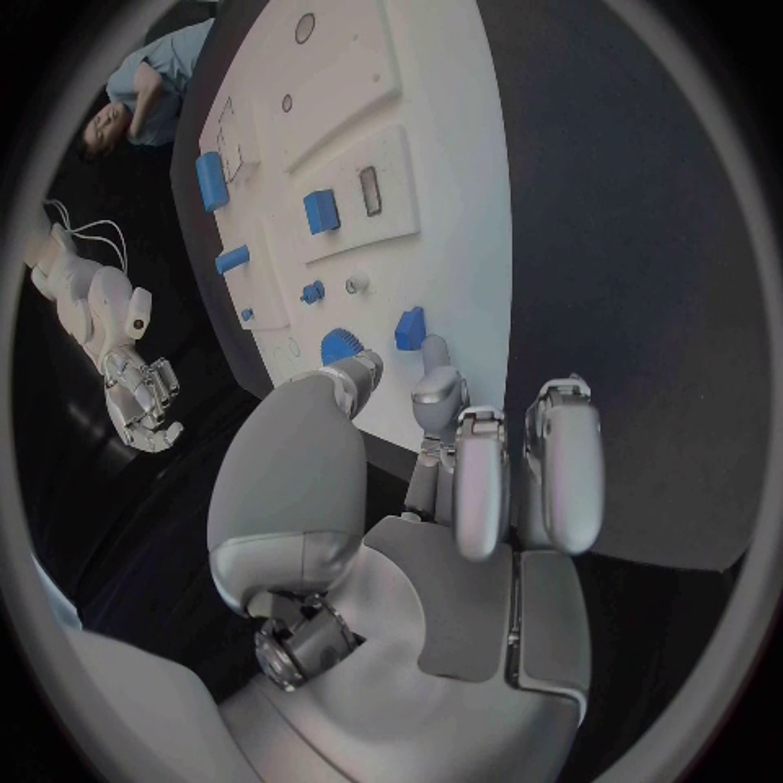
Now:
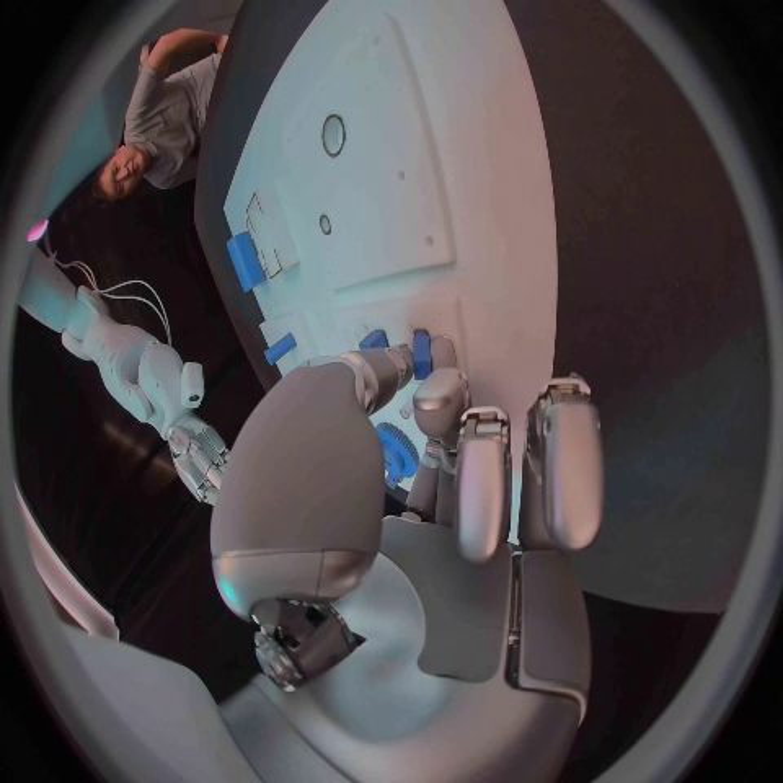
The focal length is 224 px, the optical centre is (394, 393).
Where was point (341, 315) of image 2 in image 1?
[293, 197]
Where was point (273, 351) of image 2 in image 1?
[223, 259]
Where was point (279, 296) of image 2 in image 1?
[239, 210]
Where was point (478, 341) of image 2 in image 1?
[428, 167]
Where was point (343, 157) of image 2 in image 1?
[310, 40]
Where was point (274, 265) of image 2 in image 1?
[236, 162]
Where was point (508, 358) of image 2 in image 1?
[461, 177]
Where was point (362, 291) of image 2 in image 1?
[315, 159]
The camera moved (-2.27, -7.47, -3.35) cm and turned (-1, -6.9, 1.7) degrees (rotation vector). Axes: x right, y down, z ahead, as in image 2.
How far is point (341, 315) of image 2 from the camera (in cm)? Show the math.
Same point in image 1: (293, 197)
Lens distortion: too large to triangulate
Estimated depth ≈ 18.5 cm
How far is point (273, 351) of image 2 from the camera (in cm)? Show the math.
Same point in image 1: (223, 259)
Lens distortion: too large to triangulate
Estimated depth ≈ 23.2 cm
